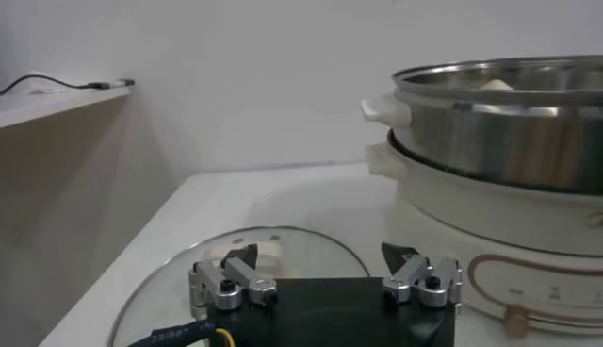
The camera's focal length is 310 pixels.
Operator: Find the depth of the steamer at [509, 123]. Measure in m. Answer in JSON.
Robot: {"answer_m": 0.225}
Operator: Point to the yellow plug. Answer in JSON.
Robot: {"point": null}
